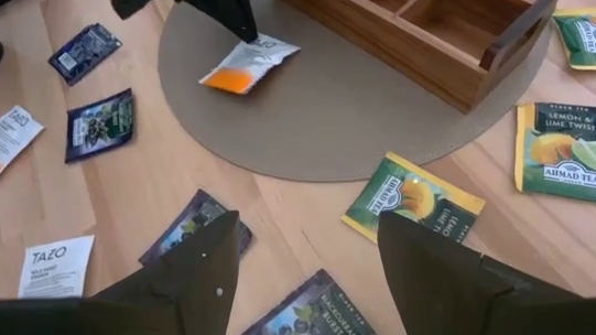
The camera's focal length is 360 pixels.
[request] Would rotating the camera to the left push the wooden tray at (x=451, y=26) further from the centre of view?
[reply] yes
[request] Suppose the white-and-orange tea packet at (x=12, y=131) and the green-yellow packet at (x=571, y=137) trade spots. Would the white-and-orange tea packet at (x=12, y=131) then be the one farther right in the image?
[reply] yes
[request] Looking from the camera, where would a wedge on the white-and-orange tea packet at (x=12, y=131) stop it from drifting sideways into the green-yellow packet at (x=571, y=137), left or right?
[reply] right
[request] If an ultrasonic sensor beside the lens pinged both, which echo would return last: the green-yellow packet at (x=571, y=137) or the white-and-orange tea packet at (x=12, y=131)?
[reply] the white-and-orange tea packet
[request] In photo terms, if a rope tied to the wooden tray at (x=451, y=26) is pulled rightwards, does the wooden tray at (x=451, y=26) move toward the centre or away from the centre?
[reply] away from the centre
